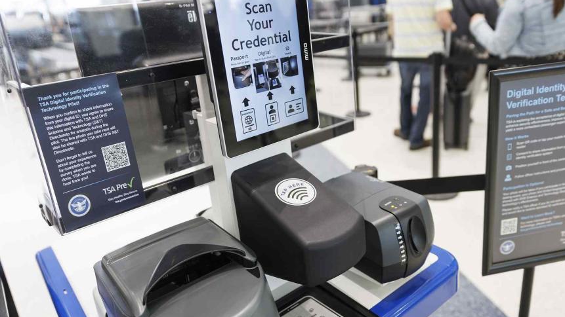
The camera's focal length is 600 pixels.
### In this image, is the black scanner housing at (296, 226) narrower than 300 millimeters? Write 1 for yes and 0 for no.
1

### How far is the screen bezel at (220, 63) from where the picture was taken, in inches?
Roughly 30.8 inches

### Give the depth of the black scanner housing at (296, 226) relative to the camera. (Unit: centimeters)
Roughly 76.1 centimeters

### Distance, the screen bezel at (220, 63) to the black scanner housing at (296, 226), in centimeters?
Roughly 23.4 centimeters

